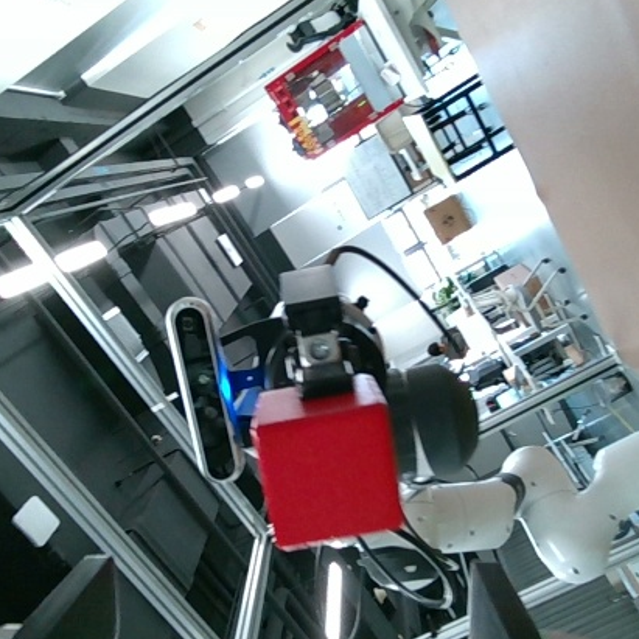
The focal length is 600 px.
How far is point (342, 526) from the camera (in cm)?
24.1
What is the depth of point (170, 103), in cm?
142.6
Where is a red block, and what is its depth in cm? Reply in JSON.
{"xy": [324, 450], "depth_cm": 24.0}
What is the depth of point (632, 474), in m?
0.947
